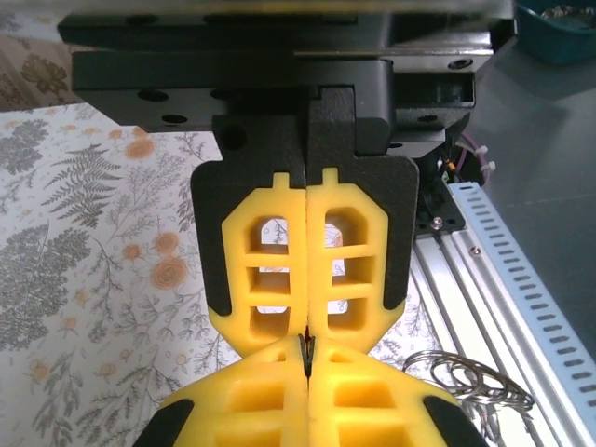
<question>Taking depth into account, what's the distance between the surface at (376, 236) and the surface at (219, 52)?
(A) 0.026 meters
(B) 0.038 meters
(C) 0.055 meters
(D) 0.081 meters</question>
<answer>C</answer>
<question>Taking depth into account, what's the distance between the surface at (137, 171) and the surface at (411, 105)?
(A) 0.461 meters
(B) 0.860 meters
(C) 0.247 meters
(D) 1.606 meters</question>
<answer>A</answer>
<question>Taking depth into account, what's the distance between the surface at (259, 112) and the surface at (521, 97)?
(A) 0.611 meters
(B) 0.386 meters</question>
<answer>A</answer>
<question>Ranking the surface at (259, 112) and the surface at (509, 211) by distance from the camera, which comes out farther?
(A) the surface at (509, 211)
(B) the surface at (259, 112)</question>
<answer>A</answer>
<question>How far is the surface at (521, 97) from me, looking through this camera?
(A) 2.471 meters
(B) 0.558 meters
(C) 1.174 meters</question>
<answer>B</answer>
